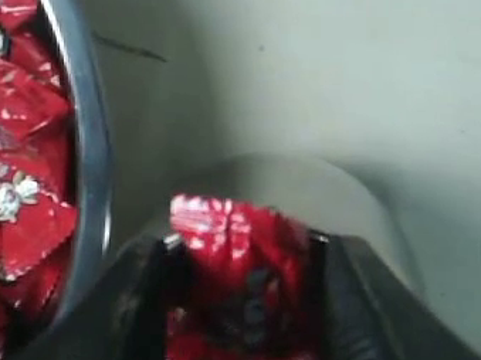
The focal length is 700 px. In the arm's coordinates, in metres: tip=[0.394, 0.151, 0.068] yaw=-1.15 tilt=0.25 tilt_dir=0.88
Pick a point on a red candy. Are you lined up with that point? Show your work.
Red candy: pixel (231, 231)
Where the gripper would land: (247, 286)
Gap right in the picture: about -0.001 m
Gap up in the picture: about 0.012 m
Picture right, in the arm's axes = (cos(yaw), sin(yaw)) = (cos(-1.15), sin(-1.15)) = (0.408, -0.913)
Picture up, in the arm's axes = (-sin(yaw), cos(yaw)) = (0.913, 0.408)
Move = gap right * picture right + gap up * picture up = -0.001 * (0.408, -0.913) + 0.012 * (0.913, 0.408) = (0.011, 0.006) m
Goal = tip + move = (0.394, 0.151) + (0.011, 0.006) = (0.405, 0.157) m
Distance to move = sqrt(0.011^2 + 0.006^2) = 0.013 m
Lined up (within 0.02 m)? 0.013 < 0.02, so yes
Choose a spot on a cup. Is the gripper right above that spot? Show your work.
Cup: pixel (373, 201)
Where the gripper would land: (247, 286)
Gap right in the picture: about 0.029 m
Gap up in the picture: about -0.007 m (measured parallel to the ground, though from here the point appears above the landing spot)
Picture right, in the arm's axes = (cos(yaw), sin(yaw)) = (cos(-1.15), sin(-1.15)) = (0.408, -0.913)
Picture up, in the arm's axes = (-sin(yaw), cos(yaw)) = (0.913, 0.408)
Move = gap right * picture right + gap up * picture up = 0.029 * (0.408, -0.913) + (-0.007) * (0.913, 0.408) = (0.005, -0.029) m
Goal = tip + move = (0.394, 0.151) + (0.005, -0.029) = (0.399, 0.122) m
Distance to move = sqrt(0.005^2 + (-0.029)^2) = 0.029 m
Lined up (within 0.02 m)? 0.029 >= 0.02, so no
